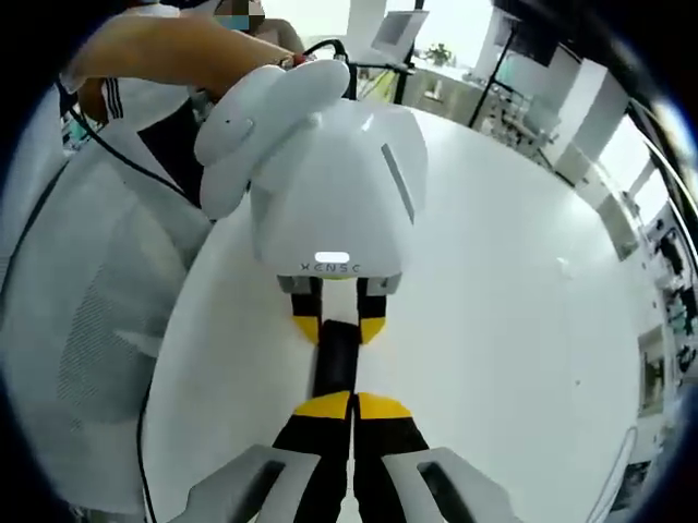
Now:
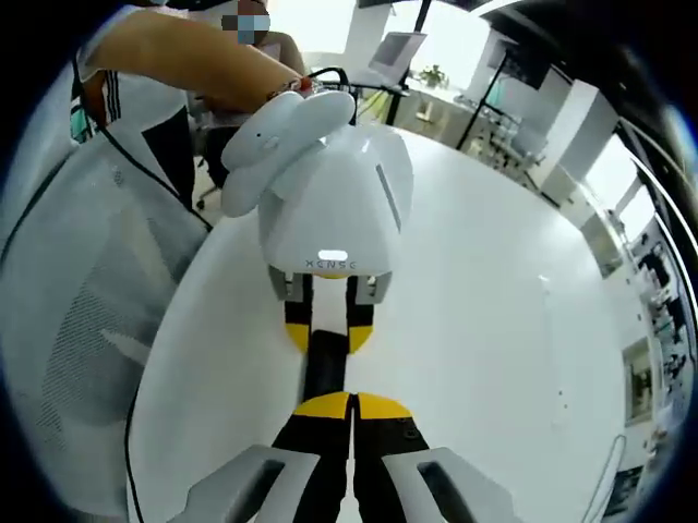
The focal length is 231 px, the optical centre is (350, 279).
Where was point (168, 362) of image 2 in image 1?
[179, 359]
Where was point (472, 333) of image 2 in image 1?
[488, 321]
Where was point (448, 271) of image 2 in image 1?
[464, 256]
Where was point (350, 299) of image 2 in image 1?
[361, 289]
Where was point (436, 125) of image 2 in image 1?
[446, 104]
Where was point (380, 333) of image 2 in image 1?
[393, 324]
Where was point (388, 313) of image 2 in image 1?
[402, 302]
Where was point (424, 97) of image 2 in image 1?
[432, 75]
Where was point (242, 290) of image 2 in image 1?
[250, 283]
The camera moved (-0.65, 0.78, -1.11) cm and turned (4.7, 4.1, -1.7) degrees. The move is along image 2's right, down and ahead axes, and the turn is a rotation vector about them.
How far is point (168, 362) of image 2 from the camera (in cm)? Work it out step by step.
Match in image 1: (179, 359)
Lens distortion: too large to triangulate
Estimated depth ≈ 18.1 cm
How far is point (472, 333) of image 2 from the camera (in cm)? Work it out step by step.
Match in image 1: (488, 321)
Lens distortion: too large to triangulate
Estimated depth ≈ 26.8 cm
